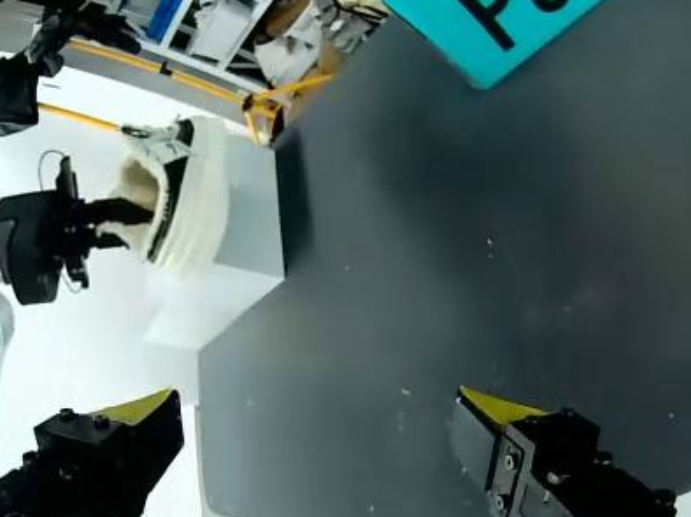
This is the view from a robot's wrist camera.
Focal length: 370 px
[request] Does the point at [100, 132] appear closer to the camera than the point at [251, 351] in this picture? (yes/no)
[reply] No.
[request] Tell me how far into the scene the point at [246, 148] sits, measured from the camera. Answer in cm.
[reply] 64.5 cm.
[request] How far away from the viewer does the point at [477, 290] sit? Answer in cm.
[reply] 30.9 cm.
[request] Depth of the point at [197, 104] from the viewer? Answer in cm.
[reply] 204.7 cm.
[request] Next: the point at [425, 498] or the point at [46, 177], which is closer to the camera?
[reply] The point at [425, 498].
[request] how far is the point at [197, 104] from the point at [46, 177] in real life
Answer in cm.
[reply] 105.0 cm.
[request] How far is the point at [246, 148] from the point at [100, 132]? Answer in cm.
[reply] 156.1 cm.
